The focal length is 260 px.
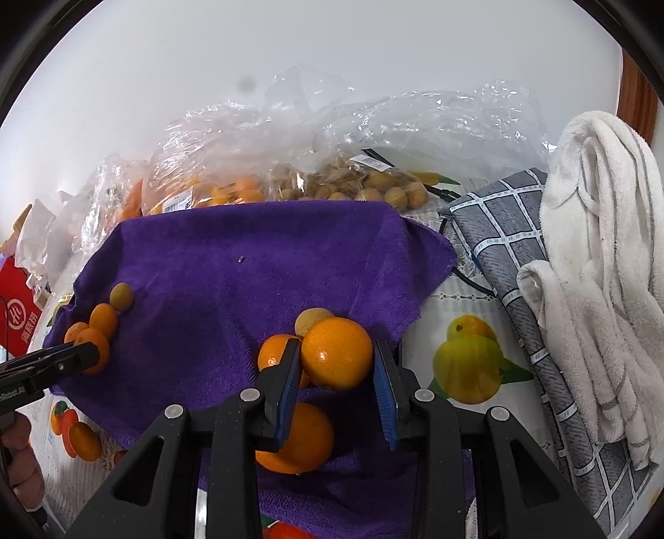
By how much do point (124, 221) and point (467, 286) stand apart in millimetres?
379

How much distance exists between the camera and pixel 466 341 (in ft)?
0.505

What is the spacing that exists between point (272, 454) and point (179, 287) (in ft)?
0.565

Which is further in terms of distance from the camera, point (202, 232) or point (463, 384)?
point (202, 232)

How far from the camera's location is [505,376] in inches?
5.26

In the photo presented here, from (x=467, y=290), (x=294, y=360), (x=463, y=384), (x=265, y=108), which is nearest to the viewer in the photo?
(x=294, y=360)

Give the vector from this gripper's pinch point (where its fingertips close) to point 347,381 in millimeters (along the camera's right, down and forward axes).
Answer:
(3, 4, -31)

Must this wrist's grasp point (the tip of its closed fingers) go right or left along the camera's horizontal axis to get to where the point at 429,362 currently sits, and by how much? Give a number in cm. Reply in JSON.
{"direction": "right", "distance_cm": 5.7}

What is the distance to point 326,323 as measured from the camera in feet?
0.362

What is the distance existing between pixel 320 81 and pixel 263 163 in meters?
0.103

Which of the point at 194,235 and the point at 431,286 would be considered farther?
the point at 194,235

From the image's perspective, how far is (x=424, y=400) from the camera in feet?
0.229

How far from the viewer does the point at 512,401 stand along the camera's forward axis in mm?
122

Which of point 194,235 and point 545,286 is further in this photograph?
point 194,235

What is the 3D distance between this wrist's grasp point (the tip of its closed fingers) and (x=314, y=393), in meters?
0.029

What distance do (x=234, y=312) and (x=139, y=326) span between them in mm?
99

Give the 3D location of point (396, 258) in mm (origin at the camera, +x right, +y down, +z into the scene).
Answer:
(37, -14, 157)

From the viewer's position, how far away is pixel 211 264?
0.690ft

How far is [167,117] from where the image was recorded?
247 mm

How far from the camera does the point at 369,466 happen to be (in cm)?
10.1

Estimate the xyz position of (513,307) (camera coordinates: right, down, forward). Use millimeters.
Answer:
(112, 16, 134)

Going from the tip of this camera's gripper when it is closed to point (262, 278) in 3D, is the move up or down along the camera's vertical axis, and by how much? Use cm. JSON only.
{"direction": "up", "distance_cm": 3.9}

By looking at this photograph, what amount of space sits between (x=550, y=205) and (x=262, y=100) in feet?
0.984

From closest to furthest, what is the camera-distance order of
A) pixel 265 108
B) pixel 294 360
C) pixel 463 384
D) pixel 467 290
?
1. pixel 294 360
2. pixel 463 384
3. pixel 467 290
4. pixel 265 108

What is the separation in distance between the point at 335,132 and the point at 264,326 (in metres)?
0.157

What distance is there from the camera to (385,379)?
0.269ft

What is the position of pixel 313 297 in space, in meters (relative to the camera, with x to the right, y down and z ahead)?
(-0.017, 0.011, 0.181)
